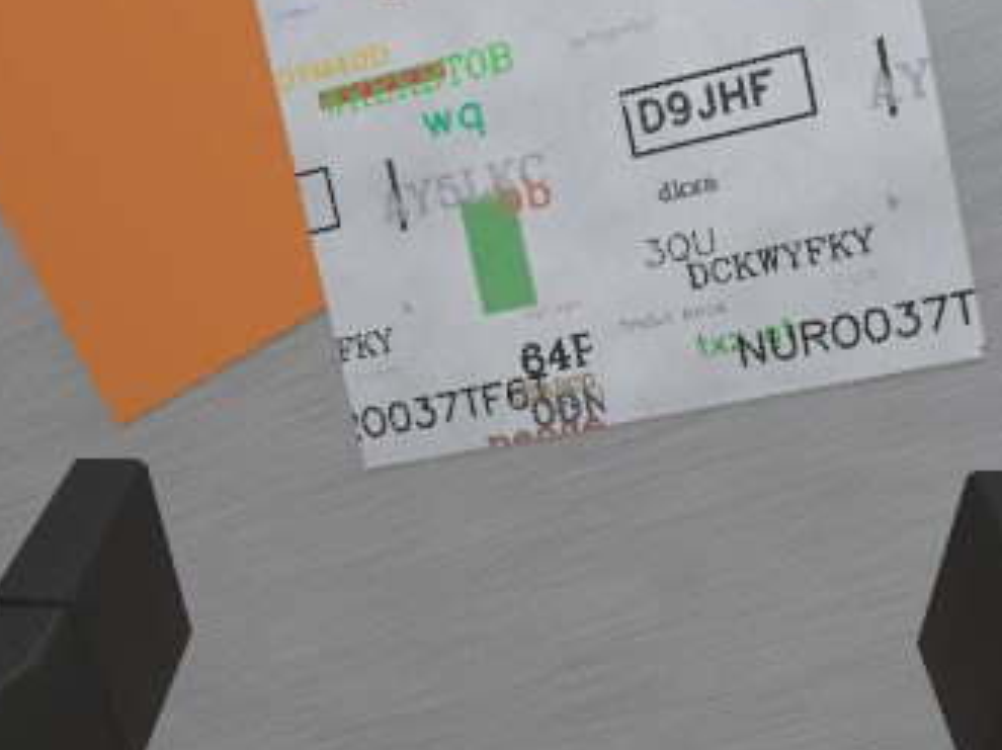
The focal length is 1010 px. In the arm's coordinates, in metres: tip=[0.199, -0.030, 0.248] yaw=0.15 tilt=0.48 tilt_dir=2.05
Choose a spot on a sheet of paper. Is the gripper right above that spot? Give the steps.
Sheet of paper: pixel (593, 74)
Where the gripper would land: (673, 323)
Error right in the picture ≈ -0.028 m
Error up in the picture ≈ 0.081 m
Picture right, in the arm's axes = (cos(yaw), sin(yaw)) = (cos(0.15), sin(0.15)) = (0.989, 0.149)
Picture up, in the arm's axes = (-sin(yaw), cos(yaw)) = (-0.149, 0.989)
Move = error right × picture right + error up × picture up = -0.028 × (0.989, 0.149) + 0.081 × (-0.149, 0.989) = (-0.040, 0.076) m
Goal = tip + move = (0.199, -0.030) + (-0.040, 0.076) = (0.159, 0.046) m
Distance to move = √((-0.040)² + 0.076²) = 0.086 m
Lined up (within 0.02 m)? 0.086 ≥ 0.02, so no
